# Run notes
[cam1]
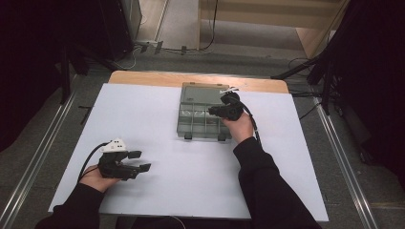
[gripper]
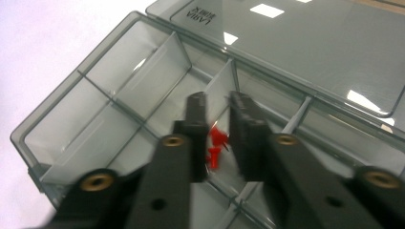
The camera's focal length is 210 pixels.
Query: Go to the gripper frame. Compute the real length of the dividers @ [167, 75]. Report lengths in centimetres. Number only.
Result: 5.8
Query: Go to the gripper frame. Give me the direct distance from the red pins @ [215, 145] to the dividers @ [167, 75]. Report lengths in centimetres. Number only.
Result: 6.5
